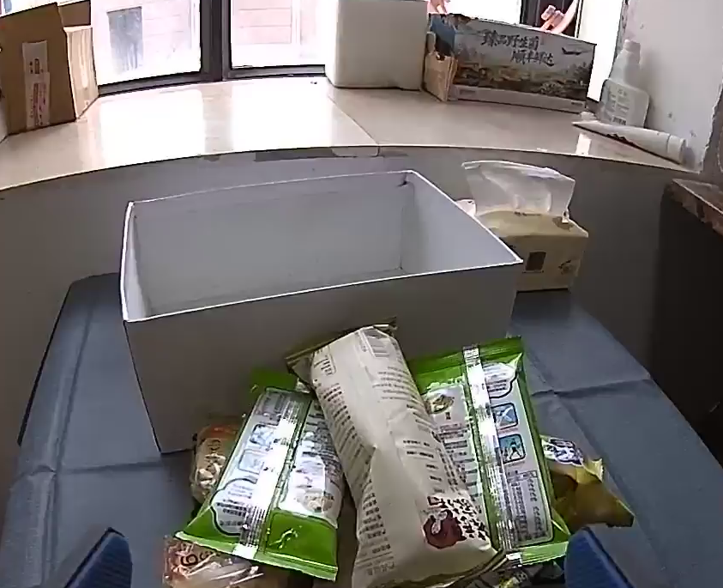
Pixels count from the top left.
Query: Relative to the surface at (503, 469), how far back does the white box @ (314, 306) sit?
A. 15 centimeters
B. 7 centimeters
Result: B. 7 centimeters
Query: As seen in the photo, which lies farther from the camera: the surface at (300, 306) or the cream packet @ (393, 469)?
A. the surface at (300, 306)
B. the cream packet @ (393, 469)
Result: A. the surface at (300, 306)
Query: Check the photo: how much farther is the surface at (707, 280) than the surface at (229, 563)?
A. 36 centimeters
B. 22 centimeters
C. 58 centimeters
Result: C. 58 centimeters
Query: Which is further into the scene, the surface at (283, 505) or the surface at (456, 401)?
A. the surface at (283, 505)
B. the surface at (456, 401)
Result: B. the surface at (456, 401)
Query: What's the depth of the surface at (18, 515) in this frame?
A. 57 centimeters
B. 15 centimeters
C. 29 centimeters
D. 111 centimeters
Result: C. 29 centimeters
